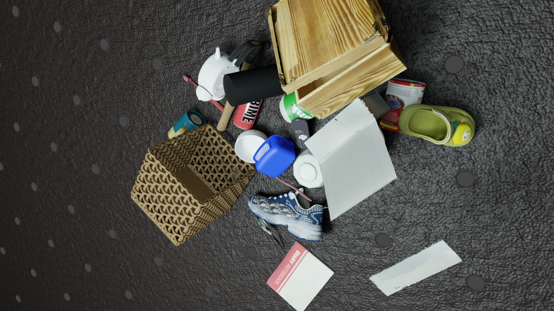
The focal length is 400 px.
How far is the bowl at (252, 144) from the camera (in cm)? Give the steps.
Opposite edges: (257, 130), (242, 160)
Physical size: about 10.0 cm
Size in the image = sqrt((257 - 242)^2 + (160 - 130)^2) = 34 px
Depth = focal length * physical size / size in the image = 400 * 10.0 / 34 = 117.6 cm
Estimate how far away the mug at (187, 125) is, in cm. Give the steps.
Opposite edges: (167, 135), (205, 118)
Physical size: about 13.1 cm
Size in the image = sqrt((205 - 167)^2 + (135 - 118)^2) = 42 px
Depth = focal length * physical size / size in the image = 400 * 13.1 / 42 = 124.8 cm
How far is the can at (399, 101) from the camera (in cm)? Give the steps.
Opposite edges: (408, 79), (395, 131)
Physical size: about 13.0 cm
Size in the image = sqrt((408 - 395)^2 + (131 - 79)^2) = 54 px
Depth = focal length * physical size / size in the image = 400 * 13.0 / 54 = 96.3 cm
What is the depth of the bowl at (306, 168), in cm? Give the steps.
Opposite edges: (308, 149), (308, 188)
Physical size: about 11.1 cm
Size in the image = 188 - 149 = 39 px
Depth = focal length * physical size / size in the image = 400 * 11.1 / 39 = 113.8 cm
